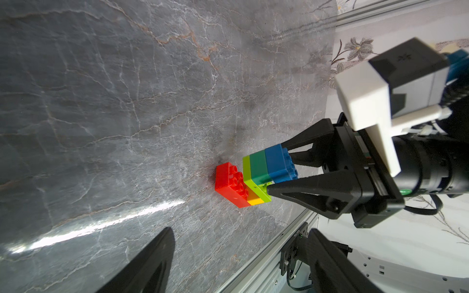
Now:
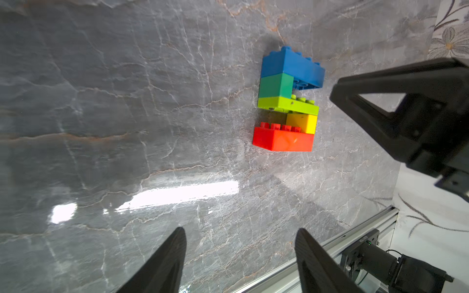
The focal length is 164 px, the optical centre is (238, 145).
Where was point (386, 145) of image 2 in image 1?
moved
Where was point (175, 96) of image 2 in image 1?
[89, 129]
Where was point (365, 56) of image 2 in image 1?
[286, 83]
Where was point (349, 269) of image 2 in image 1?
[287, 263]
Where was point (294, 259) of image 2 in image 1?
[240, 270]
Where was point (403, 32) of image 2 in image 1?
[312, 64]
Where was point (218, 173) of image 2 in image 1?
[152, 205]
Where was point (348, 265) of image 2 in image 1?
[286, 260]
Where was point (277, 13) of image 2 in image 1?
[208, 44]
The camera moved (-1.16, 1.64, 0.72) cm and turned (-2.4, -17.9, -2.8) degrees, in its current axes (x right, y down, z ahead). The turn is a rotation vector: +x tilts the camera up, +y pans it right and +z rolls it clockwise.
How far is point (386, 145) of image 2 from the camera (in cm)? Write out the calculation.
Same point in image 1: it moved, so can't triangulate
Depth ≈ 14.2 cm
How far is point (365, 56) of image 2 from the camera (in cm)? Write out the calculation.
Same point in image 1: (286, 83)
Lens distortion: small, but non-square pixels can throw off triangulation
Depth ≈ 28.0 cm
